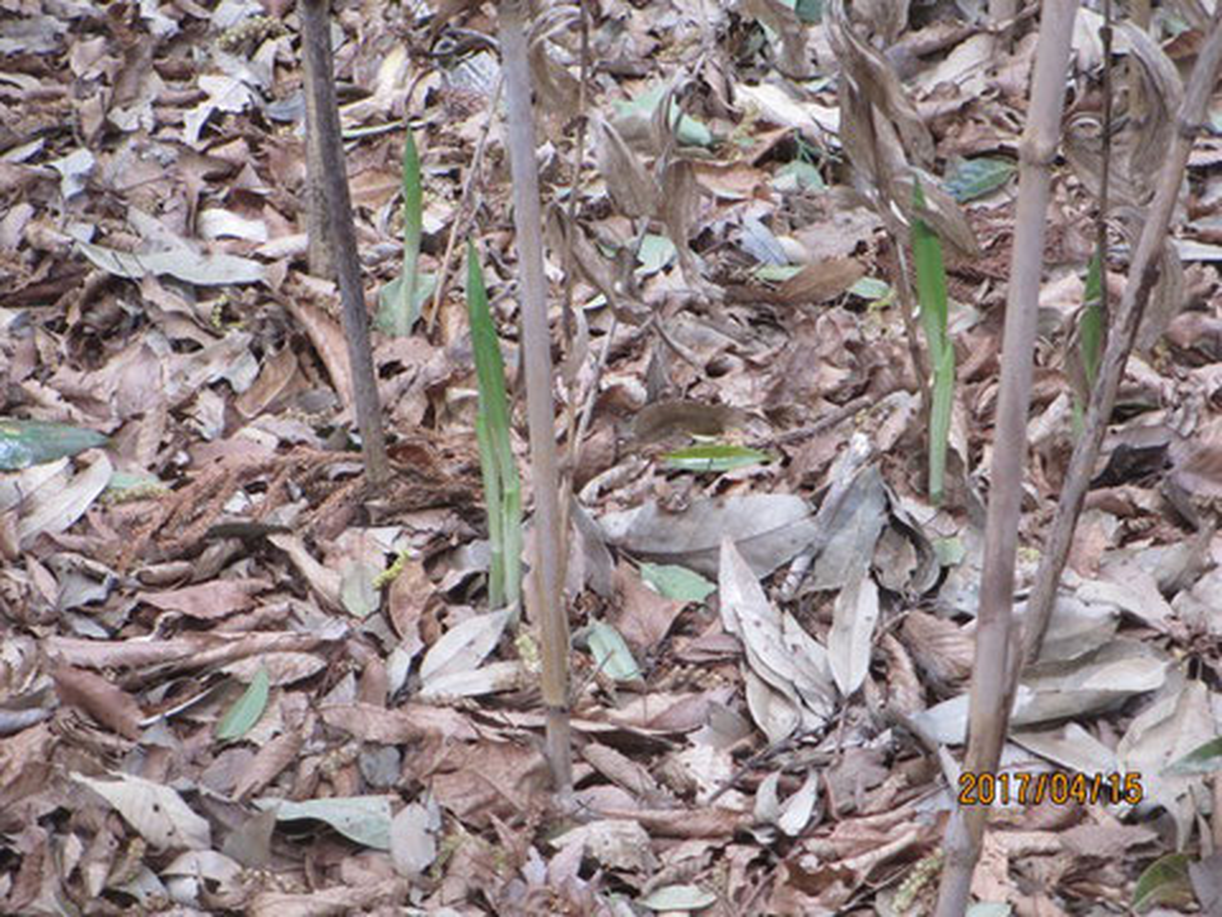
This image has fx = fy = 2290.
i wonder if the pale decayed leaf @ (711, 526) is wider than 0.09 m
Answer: No
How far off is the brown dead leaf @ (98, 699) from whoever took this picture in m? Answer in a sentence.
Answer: Along the camera's viewing axis, the brown dead leaf @ (98, 699) is 1.25 m out.
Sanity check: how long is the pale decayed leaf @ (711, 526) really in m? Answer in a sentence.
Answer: Lengthwise, the pale decayed leaf @ (711, 526) comes in at around 0.12 m.
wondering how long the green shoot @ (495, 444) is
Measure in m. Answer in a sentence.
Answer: The longest visible dimension of the green shoot @ (495, 444) is 0.21 m.
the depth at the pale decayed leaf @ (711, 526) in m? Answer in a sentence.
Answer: The camera is separated from the pale decayed leaf @ (711, 526) by 1.36 m.
